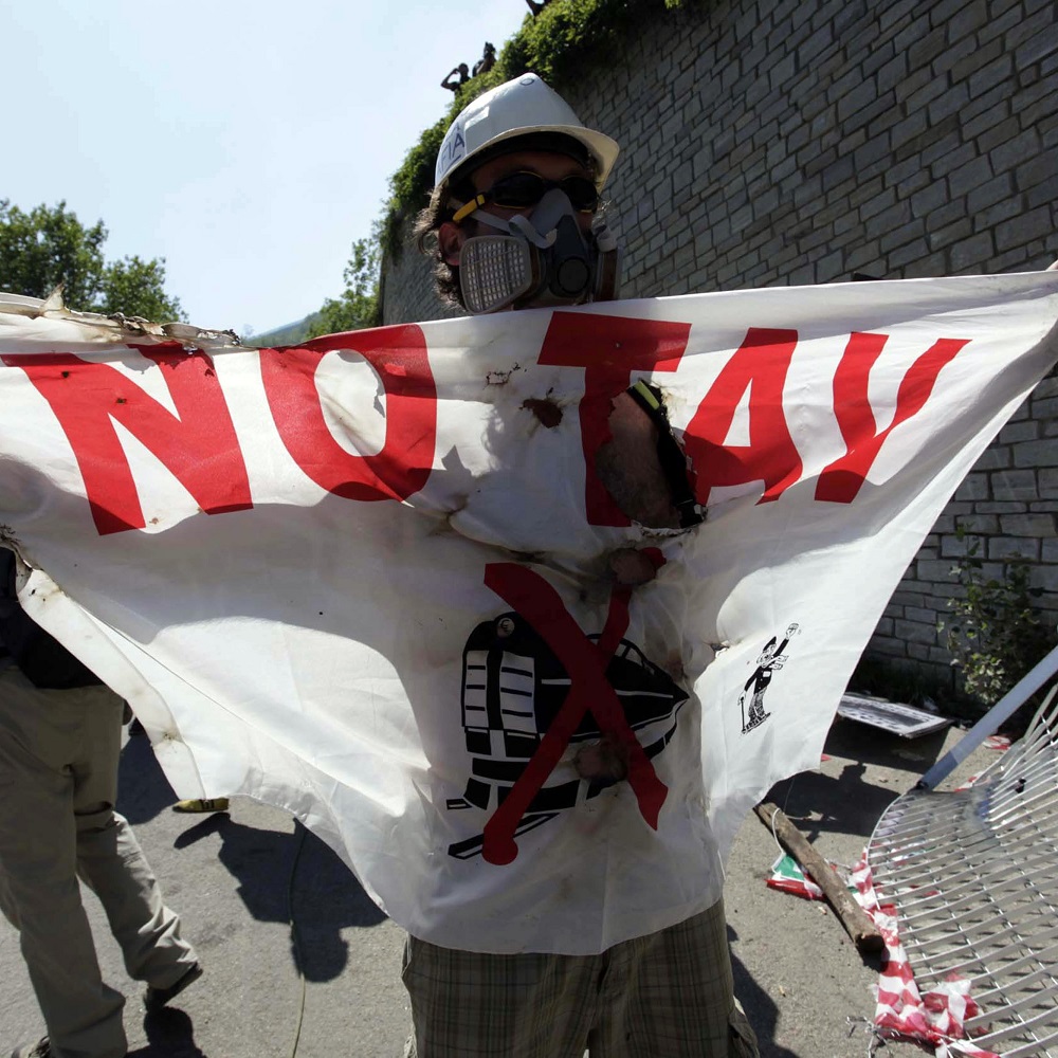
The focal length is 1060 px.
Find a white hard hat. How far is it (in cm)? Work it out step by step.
Location: (518, 122)
Opposite edges: (444, 134), (614, 141)
Apparent size = √((614 − 444)² + (141 − 134)²) = 170 px
Actual size ≈ 23.3 cm
Depth = focal length × actual size ÷ apparent size = 1060 × 23.3 ÷ 170 = 145.3 cm
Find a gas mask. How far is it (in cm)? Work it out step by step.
Location: (537, 259)
Opposite edges: (459, 270), (618, 251)
Apparent size = √((618 − 459)² + (270 − 251)²) = 160 px
Actual size ≈ 21.4 cm
Depth = focal length × actual size ÷ apparent size = 1060 × 21.4 ÷ 160 = 141.8 cm
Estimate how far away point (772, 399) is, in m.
1.54
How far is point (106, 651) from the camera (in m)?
1.39
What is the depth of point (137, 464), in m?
1.39
